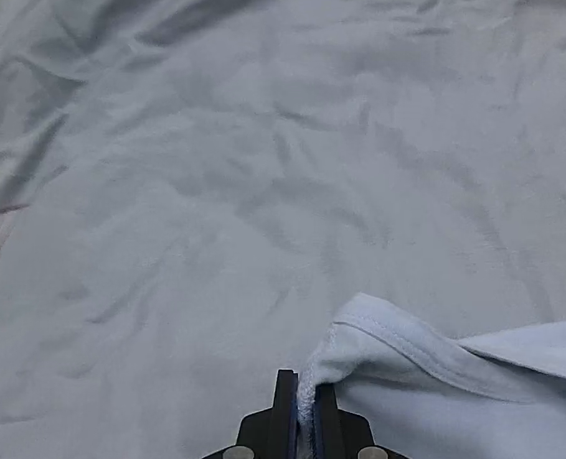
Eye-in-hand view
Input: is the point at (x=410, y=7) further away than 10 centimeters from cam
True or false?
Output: True.
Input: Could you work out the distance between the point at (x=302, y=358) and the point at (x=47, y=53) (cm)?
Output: 27.1
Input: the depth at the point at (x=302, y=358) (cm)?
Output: 15.8
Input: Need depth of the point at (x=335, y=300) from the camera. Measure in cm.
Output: 16.4
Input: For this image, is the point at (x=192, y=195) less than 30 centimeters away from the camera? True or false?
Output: True.
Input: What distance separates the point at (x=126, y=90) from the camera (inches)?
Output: 8.8
